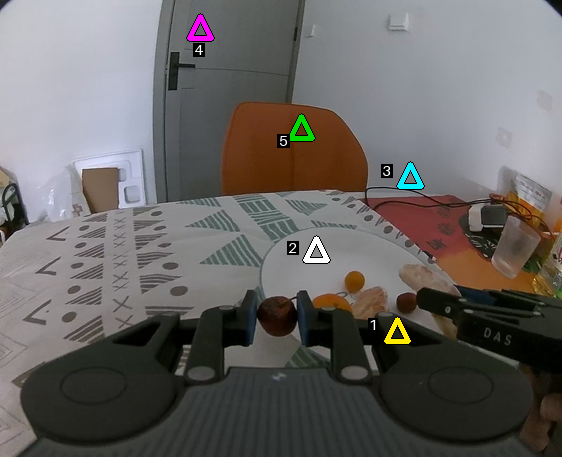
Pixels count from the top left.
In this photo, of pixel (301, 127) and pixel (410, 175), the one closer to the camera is pixel (301, 127).
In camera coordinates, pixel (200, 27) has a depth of 109.3 centimetres.
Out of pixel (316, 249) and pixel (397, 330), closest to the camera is pixel (397, 330).
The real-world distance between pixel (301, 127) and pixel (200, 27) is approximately 106.4 centimetres.
